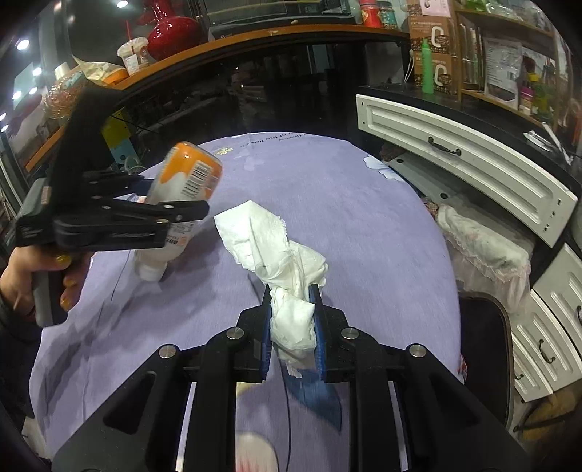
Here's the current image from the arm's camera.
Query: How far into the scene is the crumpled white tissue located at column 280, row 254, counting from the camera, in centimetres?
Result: The depth is 12.8 centimetres.
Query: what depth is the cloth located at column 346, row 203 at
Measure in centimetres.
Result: Estimated at 24.6 centimetres.
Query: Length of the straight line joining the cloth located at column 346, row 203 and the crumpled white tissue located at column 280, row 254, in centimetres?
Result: My estimate is 14.4 centimetres.
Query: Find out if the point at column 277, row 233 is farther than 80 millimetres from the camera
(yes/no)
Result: Yes
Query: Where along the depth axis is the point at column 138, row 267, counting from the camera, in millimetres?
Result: Looks like 167 millimetres.
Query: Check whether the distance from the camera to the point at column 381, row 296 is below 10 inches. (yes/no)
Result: Yes
